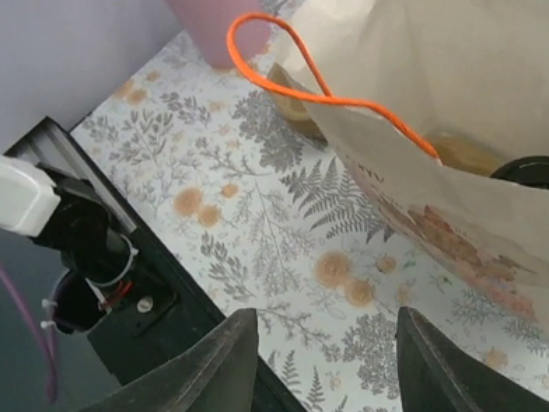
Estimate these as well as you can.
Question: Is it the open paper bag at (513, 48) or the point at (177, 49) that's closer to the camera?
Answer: The open paper bag at (513, 48).

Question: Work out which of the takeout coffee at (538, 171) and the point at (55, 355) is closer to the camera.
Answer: The takeout coffee at (538, 171) is closest.

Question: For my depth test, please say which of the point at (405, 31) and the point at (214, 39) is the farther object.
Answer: I think the point at (214, 39).

